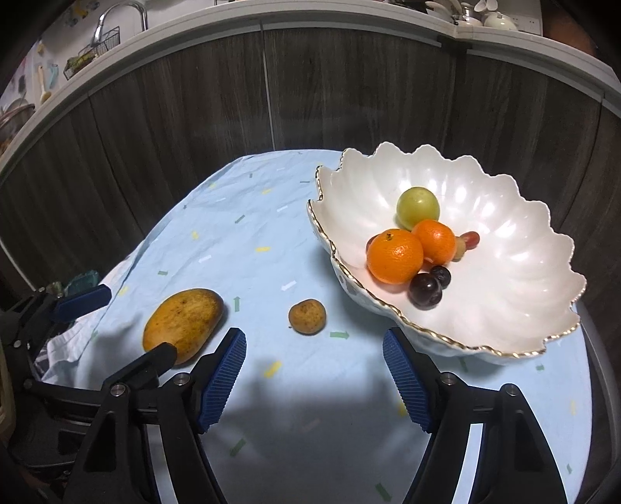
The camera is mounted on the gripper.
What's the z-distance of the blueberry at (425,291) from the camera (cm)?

16.5 cm

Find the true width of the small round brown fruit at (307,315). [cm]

2.8 cm

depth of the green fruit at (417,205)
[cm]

21.5 cm

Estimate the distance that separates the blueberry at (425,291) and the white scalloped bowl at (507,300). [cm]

10.2 cm

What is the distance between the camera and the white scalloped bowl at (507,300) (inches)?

6.8 in

